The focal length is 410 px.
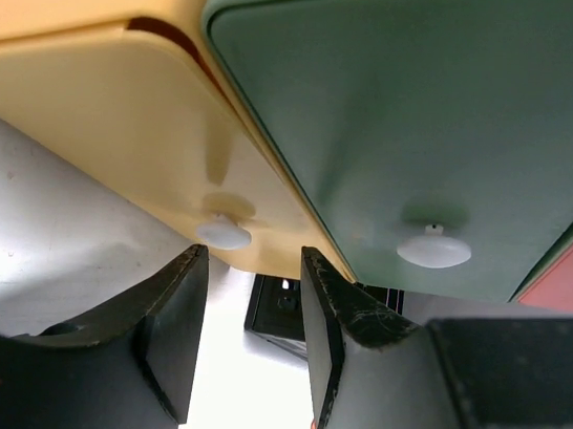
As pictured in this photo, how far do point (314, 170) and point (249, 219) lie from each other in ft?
0.154

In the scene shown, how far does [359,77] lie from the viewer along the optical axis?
6.9 centimetres

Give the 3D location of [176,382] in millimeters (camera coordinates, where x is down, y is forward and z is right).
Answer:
(41, 101, -27)

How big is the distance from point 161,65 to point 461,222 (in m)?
0.090

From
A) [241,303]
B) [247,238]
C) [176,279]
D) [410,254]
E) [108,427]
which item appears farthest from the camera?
[241,303]

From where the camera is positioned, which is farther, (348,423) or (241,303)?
(241,303)

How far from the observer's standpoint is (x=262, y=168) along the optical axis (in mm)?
104

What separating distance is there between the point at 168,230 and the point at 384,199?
11.1 centimetres

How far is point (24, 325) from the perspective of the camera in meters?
0.122

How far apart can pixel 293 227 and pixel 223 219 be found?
0.025 metres

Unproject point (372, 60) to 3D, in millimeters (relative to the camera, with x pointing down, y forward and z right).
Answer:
(-24, 65, 13)

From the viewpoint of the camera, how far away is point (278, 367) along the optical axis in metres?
0.347

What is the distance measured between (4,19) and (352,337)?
0.088 meters

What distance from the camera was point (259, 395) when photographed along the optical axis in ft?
1.021

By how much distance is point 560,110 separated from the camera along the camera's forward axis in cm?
6.8

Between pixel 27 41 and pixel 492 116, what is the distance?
0.086 m

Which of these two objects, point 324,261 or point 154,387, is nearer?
point 154,387

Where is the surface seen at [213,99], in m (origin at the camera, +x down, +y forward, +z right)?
(-0.023, 0.079, -0.014)

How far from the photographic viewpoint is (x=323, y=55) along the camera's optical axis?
0.217 ft

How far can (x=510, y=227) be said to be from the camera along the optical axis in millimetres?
116

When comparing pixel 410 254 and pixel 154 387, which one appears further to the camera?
pixel 410 254

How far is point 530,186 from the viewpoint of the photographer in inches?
3.67

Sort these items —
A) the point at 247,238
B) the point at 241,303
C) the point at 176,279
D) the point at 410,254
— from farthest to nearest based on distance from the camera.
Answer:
the point at 241,303 > the point at 247,238 > the point at 410,254 > the point at 176,279
